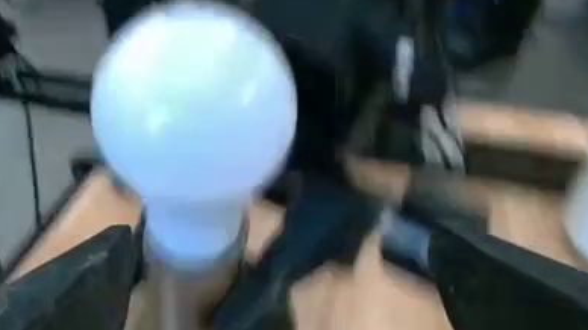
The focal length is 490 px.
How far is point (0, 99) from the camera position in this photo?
0.739 meters

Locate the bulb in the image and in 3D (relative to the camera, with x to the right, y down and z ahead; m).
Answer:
(193, 100), at (-0.028, -0.017, 0.130)

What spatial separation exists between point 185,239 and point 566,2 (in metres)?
3.477

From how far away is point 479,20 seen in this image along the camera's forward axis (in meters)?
2.553

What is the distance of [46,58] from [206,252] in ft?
8.936

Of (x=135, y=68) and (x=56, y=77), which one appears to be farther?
(x=56, y=77)

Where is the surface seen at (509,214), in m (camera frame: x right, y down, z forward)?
(0.256, 0.059, 0.617)

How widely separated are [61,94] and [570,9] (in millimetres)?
3197

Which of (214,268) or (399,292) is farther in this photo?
(399,292)

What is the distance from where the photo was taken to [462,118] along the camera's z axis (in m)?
0.771

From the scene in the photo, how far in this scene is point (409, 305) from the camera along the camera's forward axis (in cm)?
49.5

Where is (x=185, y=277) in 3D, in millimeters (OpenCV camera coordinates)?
(-41, 43, 180)

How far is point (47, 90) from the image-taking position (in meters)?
0.733

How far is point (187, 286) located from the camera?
183 mm

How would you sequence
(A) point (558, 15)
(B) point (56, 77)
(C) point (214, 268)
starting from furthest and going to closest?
(A) point (558, 15), (B) point (56, 77), (C) point (214, 268)

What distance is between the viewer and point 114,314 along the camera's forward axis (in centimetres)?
8.8

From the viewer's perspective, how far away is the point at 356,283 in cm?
50.9

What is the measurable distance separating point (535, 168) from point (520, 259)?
64.5 centimetres
